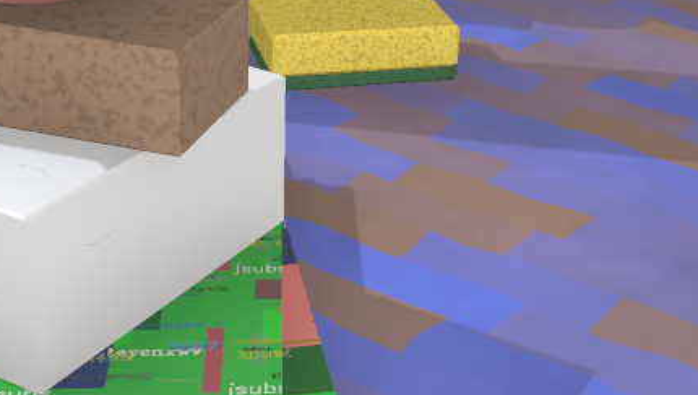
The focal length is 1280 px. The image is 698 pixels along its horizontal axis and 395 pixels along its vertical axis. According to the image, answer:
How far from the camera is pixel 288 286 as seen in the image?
0.404 metres

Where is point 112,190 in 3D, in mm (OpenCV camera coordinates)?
(-60, -2, 334)

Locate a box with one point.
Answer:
[23,226]

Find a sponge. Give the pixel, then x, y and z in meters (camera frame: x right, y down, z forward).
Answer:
(353, 38), at (0.002, -0.069, 0.558)

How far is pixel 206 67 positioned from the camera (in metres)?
0.344

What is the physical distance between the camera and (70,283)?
330 mm

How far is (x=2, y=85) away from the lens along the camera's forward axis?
34.5cm

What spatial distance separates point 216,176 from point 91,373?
0.066 m

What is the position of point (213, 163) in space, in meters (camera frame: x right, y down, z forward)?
(-0.038, -0.010, 0.370)

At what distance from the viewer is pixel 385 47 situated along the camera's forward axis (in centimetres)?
56.4

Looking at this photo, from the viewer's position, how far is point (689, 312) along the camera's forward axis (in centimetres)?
41.3

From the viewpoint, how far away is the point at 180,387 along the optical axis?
1.106ft

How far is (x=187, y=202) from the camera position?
36.4cm
